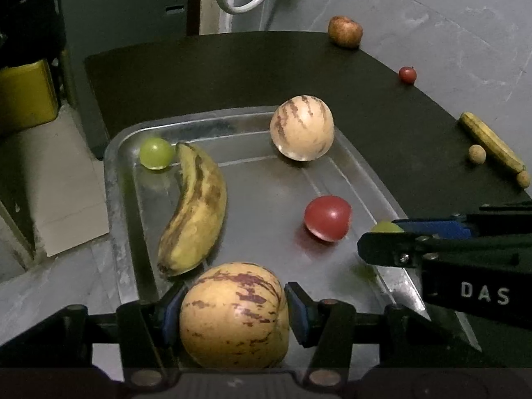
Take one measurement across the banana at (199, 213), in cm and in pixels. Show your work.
Actual size ≈ 3.1 cm
Endpoints: (175, 210), (224, 218)
Size in the image = √((224 - 175)² + (218 - 210)²) = 50 px
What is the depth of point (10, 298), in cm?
82.7
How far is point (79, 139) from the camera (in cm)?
131.4
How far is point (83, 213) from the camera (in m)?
1.071
